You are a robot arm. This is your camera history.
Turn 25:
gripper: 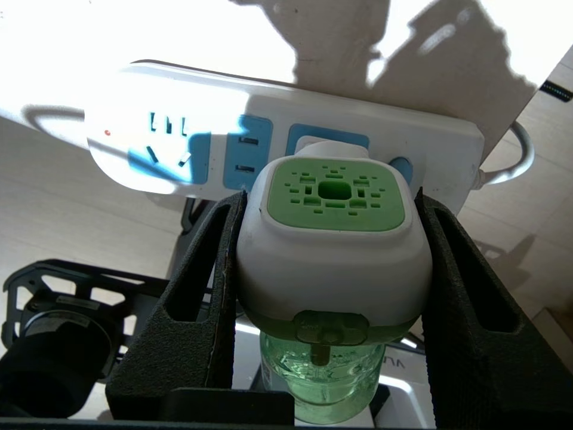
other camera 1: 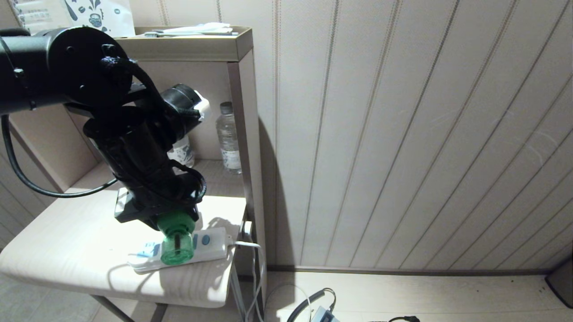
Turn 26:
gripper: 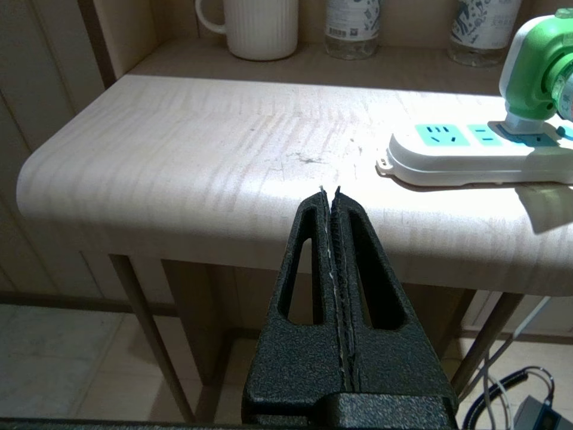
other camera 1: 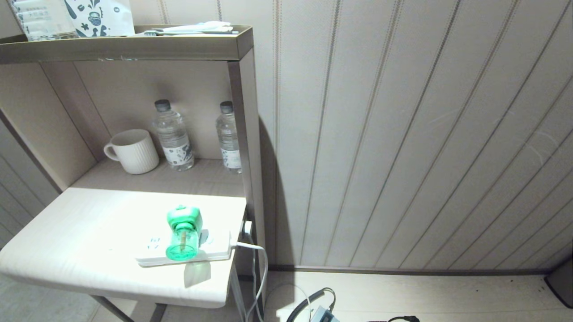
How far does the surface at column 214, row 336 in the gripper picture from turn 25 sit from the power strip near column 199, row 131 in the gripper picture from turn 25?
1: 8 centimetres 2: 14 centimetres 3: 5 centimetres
2

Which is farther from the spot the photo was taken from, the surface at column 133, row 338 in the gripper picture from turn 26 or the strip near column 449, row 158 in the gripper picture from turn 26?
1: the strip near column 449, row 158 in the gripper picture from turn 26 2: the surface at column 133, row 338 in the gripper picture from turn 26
2

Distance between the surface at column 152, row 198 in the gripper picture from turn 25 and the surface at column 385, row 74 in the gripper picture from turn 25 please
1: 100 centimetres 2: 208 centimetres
1

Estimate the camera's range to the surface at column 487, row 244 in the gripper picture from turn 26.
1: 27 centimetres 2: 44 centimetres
1

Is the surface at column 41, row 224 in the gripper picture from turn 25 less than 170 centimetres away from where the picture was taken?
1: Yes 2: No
1

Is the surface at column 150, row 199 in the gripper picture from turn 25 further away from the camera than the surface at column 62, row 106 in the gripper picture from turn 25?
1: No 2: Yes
2

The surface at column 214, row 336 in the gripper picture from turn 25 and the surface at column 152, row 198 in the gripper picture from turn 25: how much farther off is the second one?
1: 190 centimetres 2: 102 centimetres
2

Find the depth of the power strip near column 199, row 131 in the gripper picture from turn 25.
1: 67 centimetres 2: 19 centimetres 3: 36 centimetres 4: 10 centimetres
2

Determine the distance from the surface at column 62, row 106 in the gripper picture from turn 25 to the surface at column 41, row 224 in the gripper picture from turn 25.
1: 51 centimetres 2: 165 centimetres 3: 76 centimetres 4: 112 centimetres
4

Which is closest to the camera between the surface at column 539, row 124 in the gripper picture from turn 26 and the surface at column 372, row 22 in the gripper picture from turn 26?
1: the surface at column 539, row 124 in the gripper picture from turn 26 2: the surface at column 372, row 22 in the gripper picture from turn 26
1

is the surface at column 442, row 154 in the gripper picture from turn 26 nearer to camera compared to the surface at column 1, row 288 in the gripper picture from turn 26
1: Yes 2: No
1

